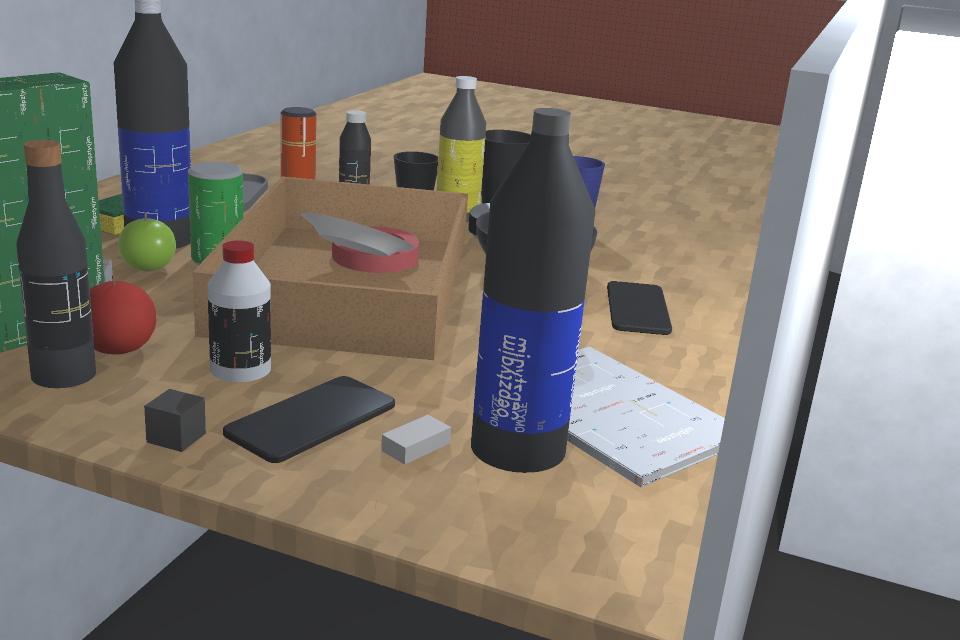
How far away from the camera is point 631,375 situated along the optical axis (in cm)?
109.2

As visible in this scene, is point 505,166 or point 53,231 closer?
point 53,231

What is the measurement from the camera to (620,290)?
1.323 metres

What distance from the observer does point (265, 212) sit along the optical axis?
1.348 meters

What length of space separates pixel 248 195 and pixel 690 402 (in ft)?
2.726

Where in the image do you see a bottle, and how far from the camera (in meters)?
(54,276), 0.953 meters

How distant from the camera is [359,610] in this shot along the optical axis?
6.375 ft

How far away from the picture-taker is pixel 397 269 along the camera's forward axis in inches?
52.73

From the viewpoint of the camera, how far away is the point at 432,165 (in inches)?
61.65

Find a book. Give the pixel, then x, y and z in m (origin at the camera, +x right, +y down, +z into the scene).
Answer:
[637,421], at (0.152, 0.098, 1.000)

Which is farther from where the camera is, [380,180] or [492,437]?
[380,180]

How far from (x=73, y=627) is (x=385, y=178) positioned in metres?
0.939

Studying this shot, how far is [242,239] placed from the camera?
1251 millimetres

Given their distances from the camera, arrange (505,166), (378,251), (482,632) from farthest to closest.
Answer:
(482,632) > (505,166) > (378,251)

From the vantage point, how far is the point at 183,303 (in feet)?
3.950

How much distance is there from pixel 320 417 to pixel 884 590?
1.577m

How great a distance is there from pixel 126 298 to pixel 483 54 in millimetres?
1703

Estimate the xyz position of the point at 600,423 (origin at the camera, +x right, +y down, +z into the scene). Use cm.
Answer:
(11.5, 9.9, 99.1)

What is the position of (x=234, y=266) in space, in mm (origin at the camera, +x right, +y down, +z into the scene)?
(-237, -52, 1004)
